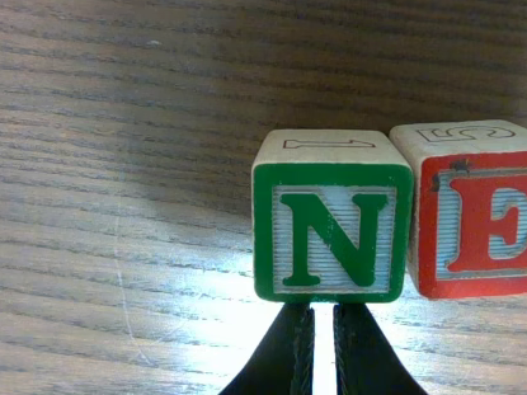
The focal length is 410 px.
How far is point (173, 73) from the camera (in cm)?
9.8
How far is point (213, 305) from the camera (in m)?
0.12
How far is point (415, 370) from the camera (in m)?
0.12
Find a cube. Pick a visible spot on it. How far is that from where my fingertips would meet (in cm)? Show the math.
Where the fingertips would meet: at (316, 313), depth ≈ 9.5 cm
Cube: at (333, 177), depth ≈ 7.3 cm
Ahead = object depth − fingertip depth = 7.3 − 9.5 = -2.2 cm
Right of the fingertips ≈ 0.3 cm
Down from the fingertips ≈ -3.2 cm
Total distance = √(ahead² + right² + down²) = √((-2.2)² + 0.3² + (-3.2)²) = 3.9 cm
